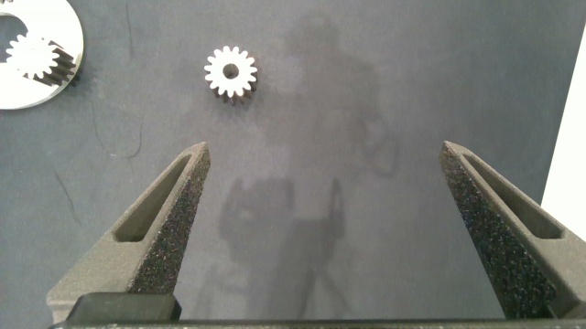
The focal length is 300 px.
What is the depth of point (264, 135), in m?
0.32
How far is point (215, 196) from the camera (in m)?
0.31
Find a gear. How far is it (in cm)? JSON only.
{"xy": [231, 78], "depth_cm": 30.9}
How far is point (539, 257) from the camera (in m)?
0.07
